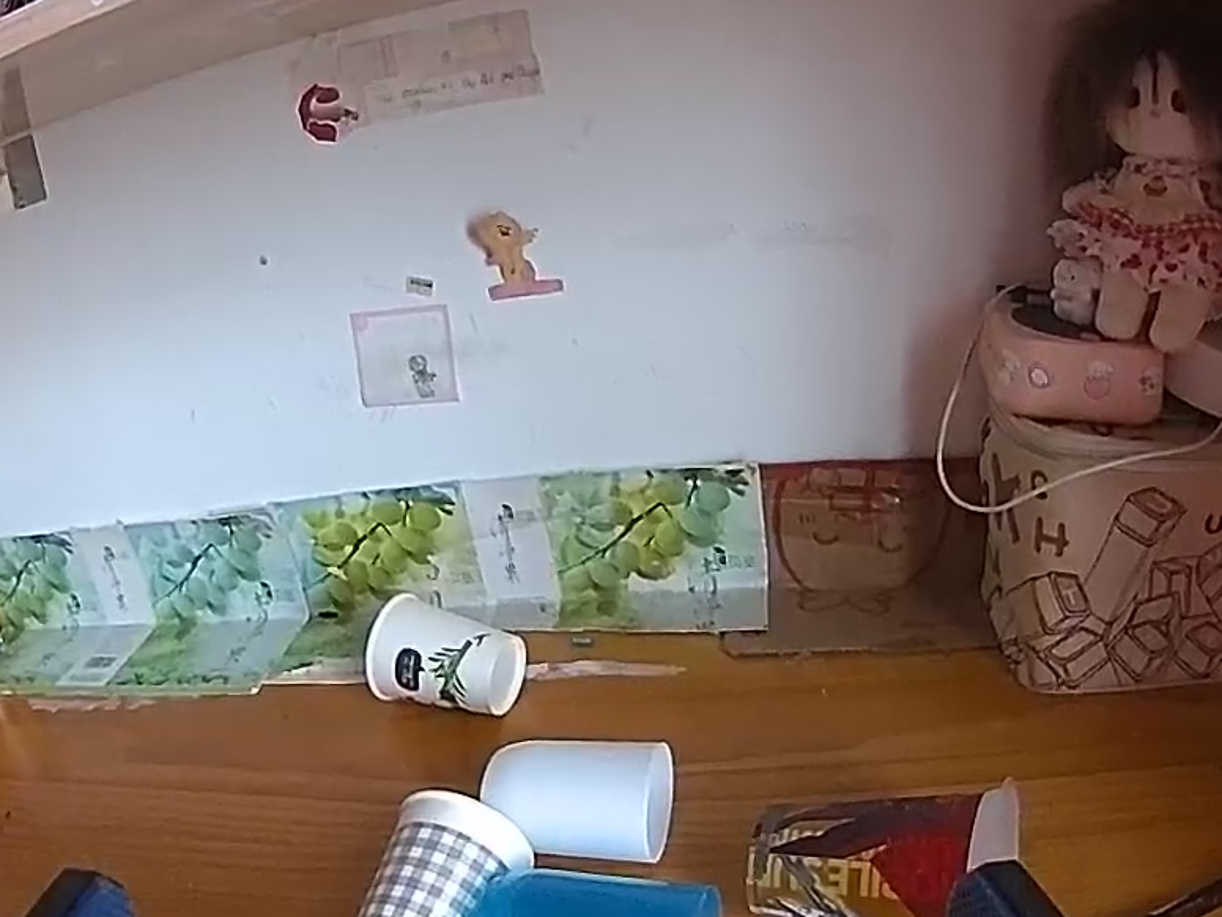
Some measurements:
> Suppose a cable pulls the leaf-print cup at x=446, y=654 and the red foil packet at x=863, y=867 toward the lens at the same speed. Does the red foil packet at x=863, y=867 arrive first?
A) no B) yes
B)
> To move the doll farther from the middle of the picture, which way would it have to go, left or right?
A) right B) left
A)
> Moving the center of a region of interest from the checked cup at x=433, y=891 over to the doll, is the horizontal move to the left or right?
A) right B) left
A)
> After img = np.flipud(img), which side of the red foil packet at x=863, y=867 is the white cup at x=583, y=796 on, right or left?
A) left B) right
A)
